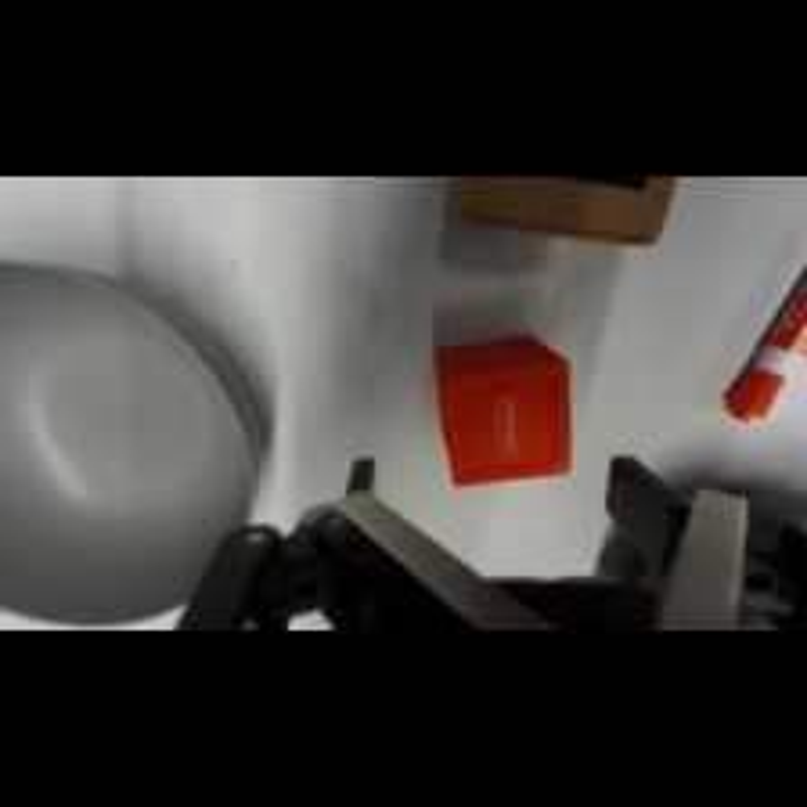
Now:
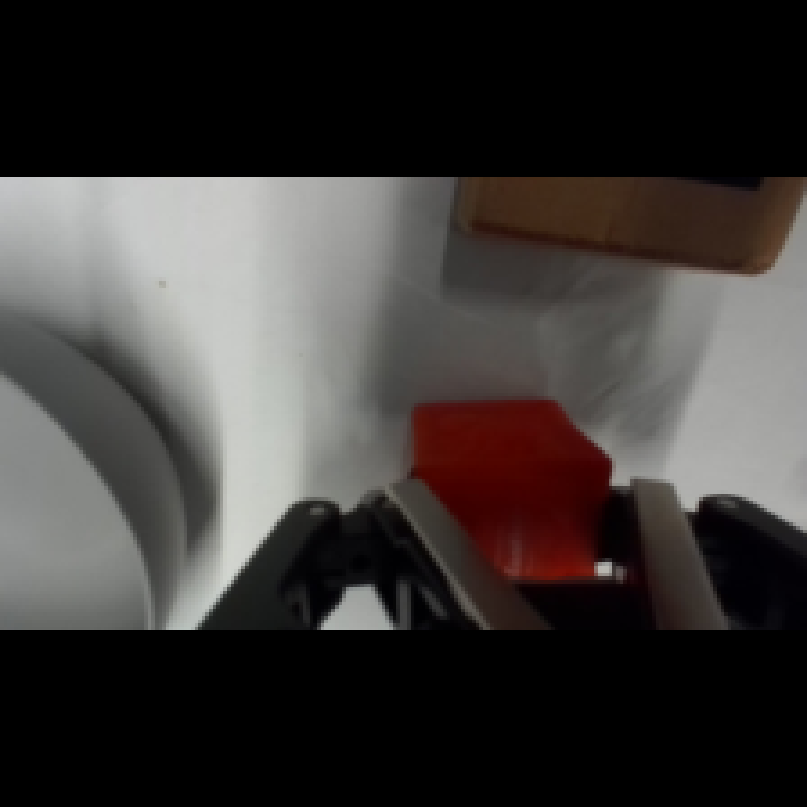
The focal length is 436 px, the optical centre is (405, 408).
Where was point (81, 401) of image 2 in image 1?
[201, 346]
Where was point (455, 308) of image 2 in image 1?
[451, 275]
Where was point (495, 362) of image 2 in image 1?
[480, 314]
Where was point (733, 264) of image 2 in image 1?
[632, 238]
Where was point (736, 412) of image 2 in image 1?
[651, 344]
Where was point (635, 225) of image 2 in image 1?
[569, 214]
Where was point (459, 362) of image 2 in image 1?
[454, 315]
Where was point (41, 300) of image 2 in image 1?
[140, 280]
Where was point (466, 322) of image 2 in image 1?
[459, 285]
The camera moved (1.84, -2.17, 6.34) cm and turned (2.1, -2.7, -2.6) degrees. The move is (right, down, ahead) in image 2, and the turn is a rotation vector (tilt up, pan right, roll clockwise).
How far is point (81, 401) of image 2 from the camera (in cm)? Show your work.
Match in image 1: (201, 346)
Lens distortion: small
Corrected for the turn = (201, 346) rotated by (-2.1, 2.7, 2.6) degrees = (229, 355)
Shift in x = 229 - 81 = 148 px
Pixels from centre = 229 - 405 = -176 px
Depth = (focal length * move right - pixels from centre * move ahead) / shift = (436 * 1.84 - (-176) * 6.34) / 148 = (802.24 - (-1115.84)) / 148 = 1918.08 / 148 = 13.0 cm
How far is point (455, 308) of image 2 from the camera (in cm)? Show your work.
Match in image 1: (451, 275)
Lens distortion: small
Corrected for the turn = (451, 275) rotated by (-2.1, 2.7, 2.6) degrees = (477, 294)
Shift in x = 477 - 455 = 22 px
Pixels from centre = 477 - 405 = 72 px
Depth = (focal length * move right - pixels from centre * move ahead) / shift = (436 * 1.84 - 72 * 6.34) / 22 = (802.24 - 456.48) / 22 = 345.76 / 22 = 15.7 cm
